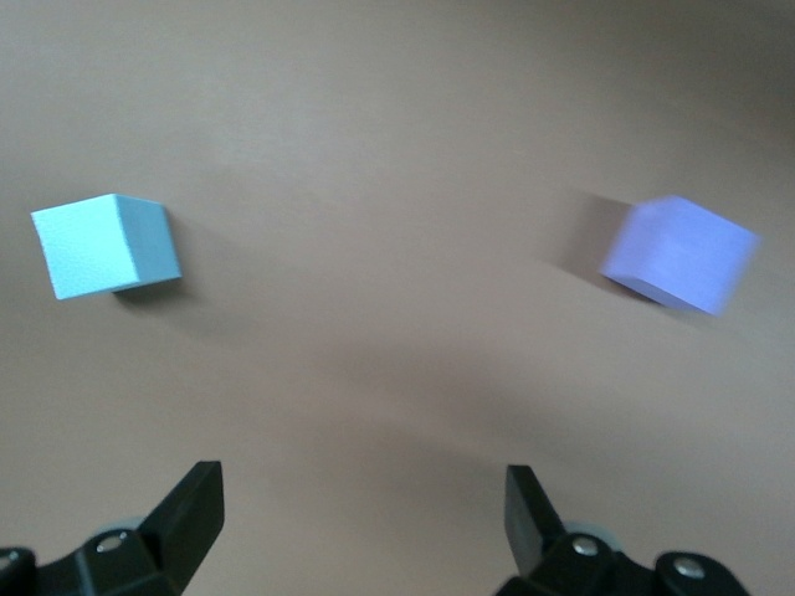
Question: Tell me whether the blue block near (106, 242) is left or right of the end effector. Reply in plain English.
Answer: Left, no doubt.

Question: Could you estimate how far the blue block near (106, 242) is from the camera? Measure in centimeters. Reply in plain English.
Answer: About 31.7cm from the camera.

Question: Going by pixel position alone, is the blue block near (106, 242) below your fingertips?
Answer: No.

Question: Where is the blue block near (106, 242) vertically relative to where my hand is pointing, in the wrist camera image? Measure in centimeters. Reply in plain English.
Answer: Moving 7.9cm up aligns it.

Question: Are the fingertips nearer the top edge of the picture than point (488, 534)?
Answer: Yes.

